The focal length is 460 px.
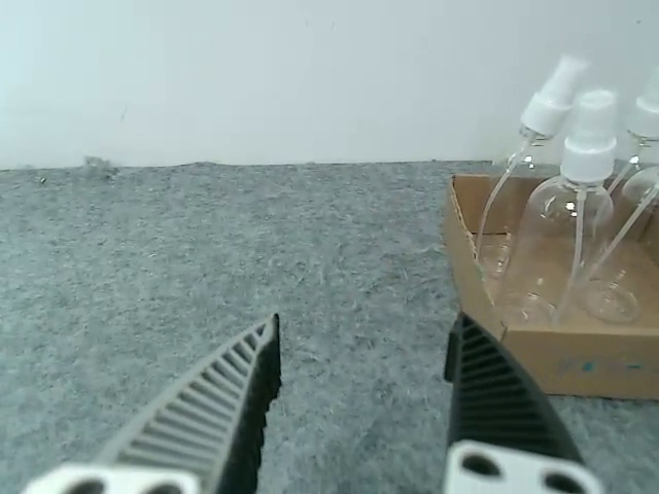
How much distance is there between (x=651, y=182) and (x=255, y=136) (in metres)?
0.332

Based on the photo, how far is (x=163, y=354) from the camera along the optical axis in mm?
281

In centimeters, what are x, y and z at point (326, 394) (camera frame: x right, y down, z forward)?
(-0.1, 8.1, 25.8)

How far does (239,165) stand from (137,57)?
5.16 inches

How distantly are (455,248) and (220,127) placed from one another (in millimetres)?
261

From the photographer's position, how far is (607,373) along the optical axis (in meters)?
0.241

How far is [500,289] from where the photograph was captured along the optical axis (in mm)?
322

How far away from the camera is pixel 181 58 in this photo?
415 millimetres

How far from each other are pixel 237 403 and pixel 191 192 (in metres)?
0.365

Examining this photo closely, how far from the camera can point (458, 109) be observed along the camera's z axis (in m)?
0.455

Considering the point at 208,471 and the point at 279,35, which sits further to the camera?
the point at 279,35

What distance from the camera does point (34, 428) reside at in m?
0.241

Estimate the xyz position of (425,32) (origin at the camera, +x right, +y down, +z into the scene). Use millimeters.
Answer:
(86, -191, 412)

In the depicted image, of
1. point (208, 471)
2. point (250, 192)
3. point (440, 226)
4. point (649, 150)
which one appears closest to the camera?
point (208, 471)

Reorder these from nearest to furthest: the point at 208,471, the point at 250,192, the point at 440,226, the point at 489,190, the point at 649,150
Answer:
the point at 208,471 < the point at 649,150 < the point at 489,190 < the point at 440,226 < the point at 250,192

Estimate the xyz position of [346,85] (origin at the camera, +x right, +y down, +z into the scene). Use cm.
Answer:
(1.8, -15.3, 43.7)

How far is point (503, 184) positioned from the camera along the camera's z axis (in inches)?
12.37

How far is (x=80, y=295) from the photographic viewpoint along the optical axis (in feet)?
1.056

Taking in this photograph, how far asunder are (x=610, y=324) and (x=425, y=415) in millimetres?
146

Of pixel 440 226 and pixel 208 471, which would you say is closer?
pixel 208 471

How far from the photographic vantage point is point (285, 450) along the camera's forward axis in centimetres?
23.2

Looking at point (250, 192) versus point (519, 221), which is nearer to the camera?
point (519, 221)
